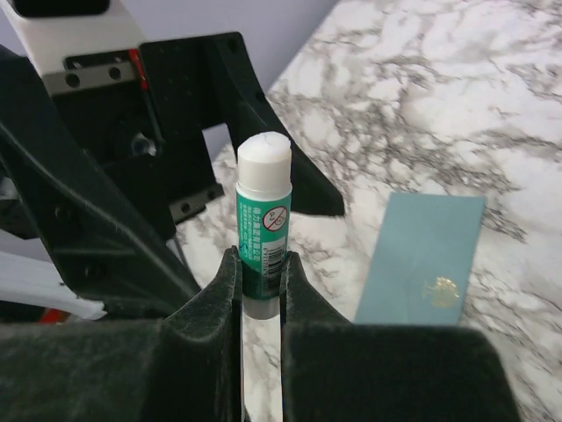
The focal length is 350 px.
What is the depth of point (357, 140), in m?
0.511
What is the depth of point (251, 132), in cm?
19.2
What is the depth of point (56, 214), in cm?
14.4
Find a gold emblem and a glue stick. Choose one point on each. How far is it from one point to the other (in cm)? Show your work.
Gold emblem: pixel (443, 292), depth ≈ 35.6 cm
Glue stick: pixel (264, 188), depth ≈ 11.0 cm
Difference across the image ≈ 19.4 cm
Depth difference = 35.6 - 11.0 = 24.6 cm
Straight-line distance = √(difference across the image² + depth difference²) = √(19.4² + 24.6²) = 31.3 cm
